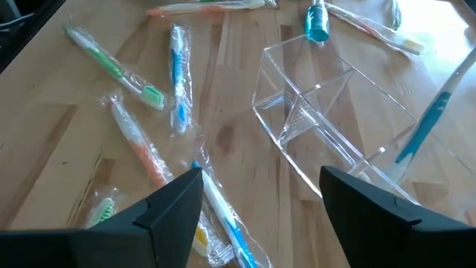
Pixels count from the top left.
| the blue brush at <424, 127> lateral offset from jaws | Right by 5 inches |
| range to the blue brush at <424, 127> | 7 inches |
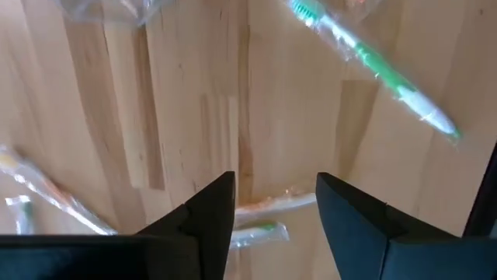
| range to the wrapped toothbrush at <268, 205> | 10 inches |
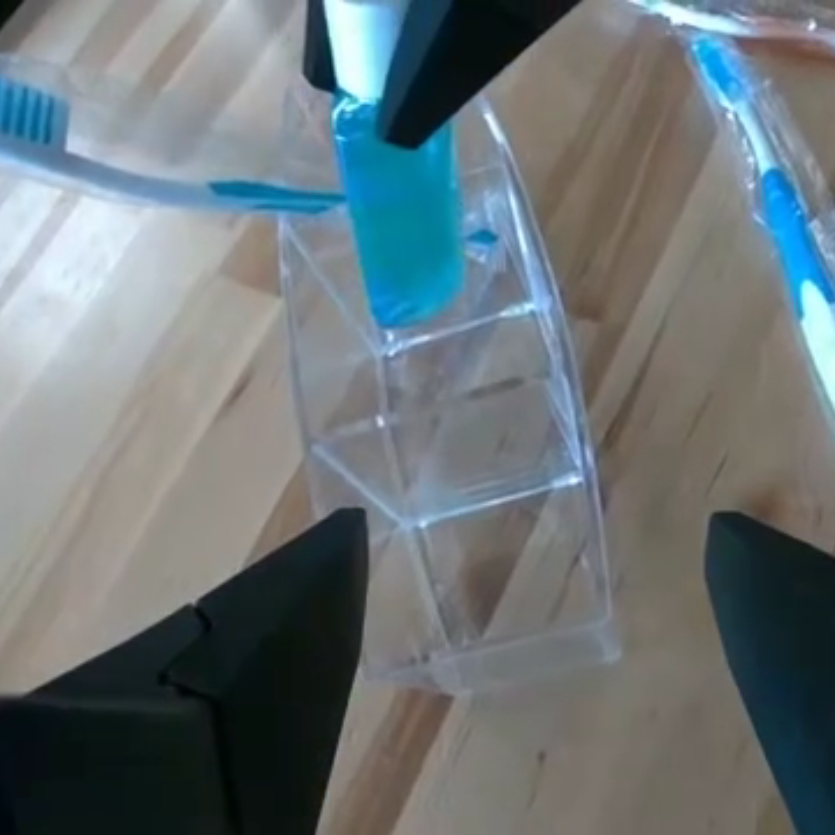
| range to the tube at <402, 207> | 7 inches |
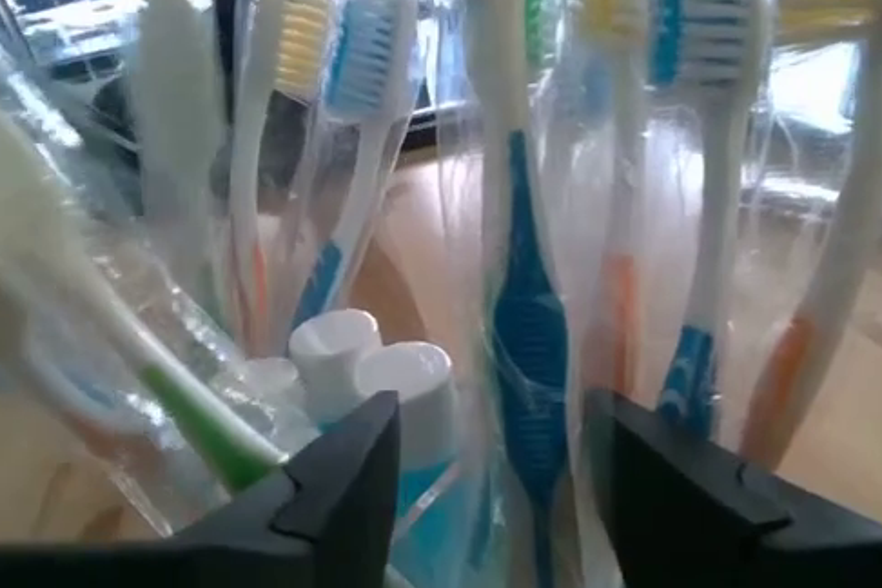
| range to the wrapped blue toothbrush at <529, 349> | 4 inches |
